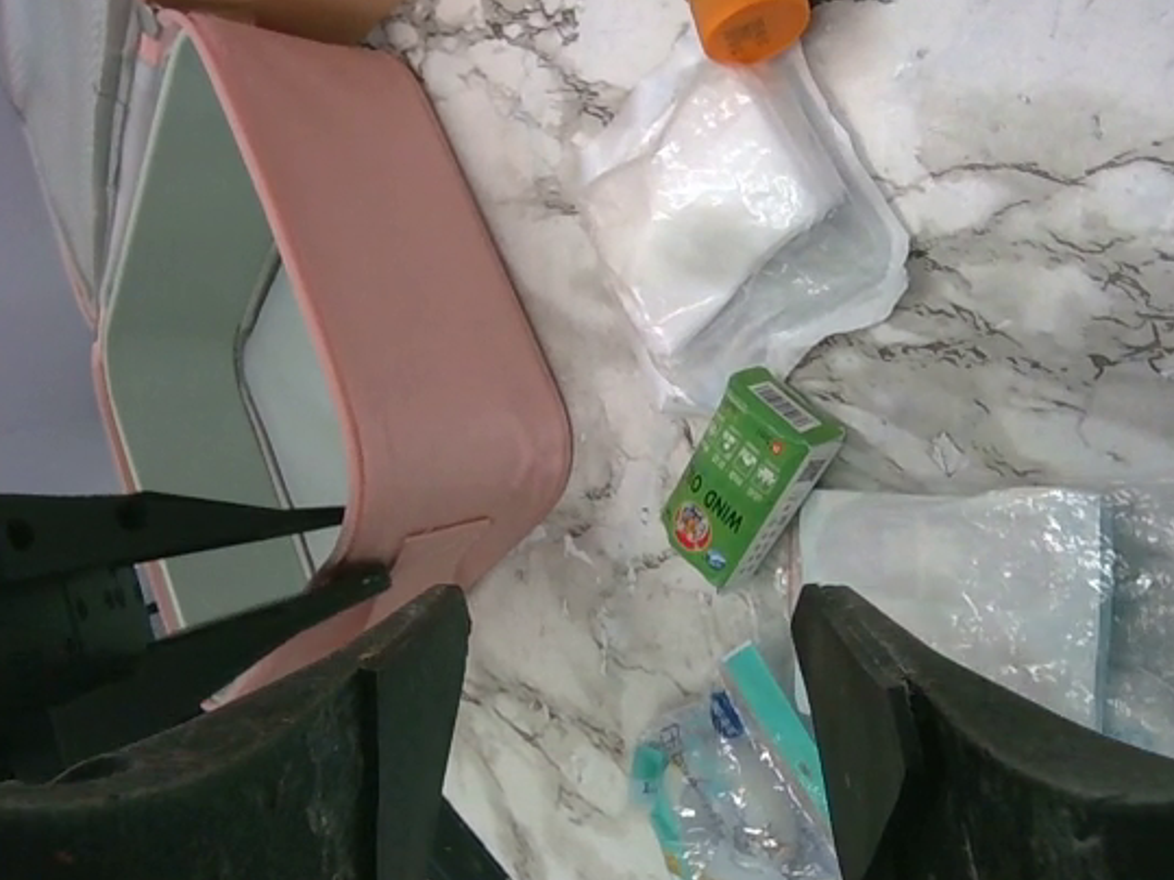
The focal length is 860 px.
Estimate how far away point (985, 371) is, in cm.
21.1
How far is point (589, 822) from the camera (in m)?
0.349
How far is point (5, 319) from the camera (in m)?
0.605
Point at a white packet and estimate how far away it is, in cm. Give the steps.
Position in the image: (748, 240)
Opposite edges: (609, 277), (848, 142)
Span in the image = sqrt((848 - 609)^2 + (277 - 142)^2) = 274 px
Actual span ≈ 7.9 cm
Distance = focal length * actual span / span in the image = 860 * 7.9 / 274 = 24.8 cm
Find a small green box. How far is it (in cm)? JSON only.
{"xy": [767, 447], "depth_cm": 23.4}
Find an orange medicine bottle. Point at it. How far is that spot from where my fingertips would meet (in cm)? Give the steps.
Where the fingertips would meet: at (633, 599), depth ≈ 14.9 cm
Orange medicine bottle: at (748, 9), depth ≈ 20.7 cm
Forward = object depth - fingertip depth = 20.7 - 14.9 = 5.8 cm
Right of the fingertips ≈ 2.5 cm
Down from the fingertips ≈ -13.6 cm
Total distance = sqrt(forward^2 + right^2 + down^2) = sqrt(5.8^2 + 2.5^2 + (-13.6)^2) = 15.0 cm
